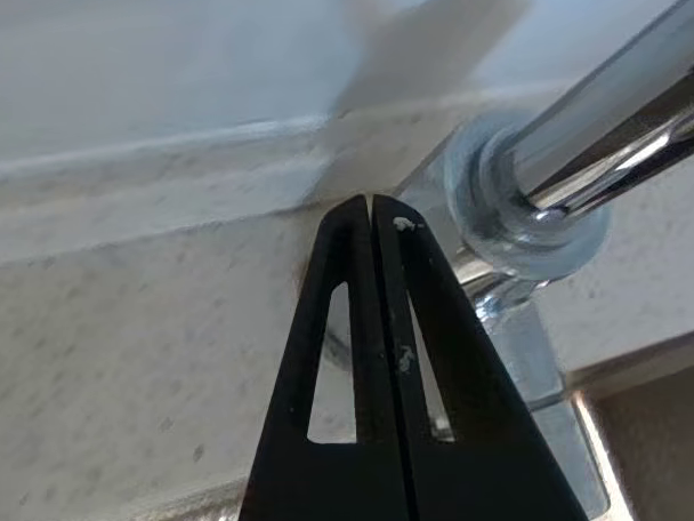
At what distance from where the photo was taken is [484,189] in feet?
0.549

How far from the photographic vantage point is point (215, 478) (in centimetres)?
24.1

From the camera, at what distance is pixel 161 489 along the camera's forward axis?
9.15 inches

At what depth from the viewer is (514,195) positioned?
16.5 centimetres

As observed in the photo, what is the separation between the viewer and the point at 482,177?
0.168 meters

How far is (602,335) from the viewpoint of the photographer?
0.300 meters

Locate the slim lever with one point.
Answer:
(549,393)

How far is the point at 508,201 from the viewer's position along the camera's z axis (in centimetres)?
16.5
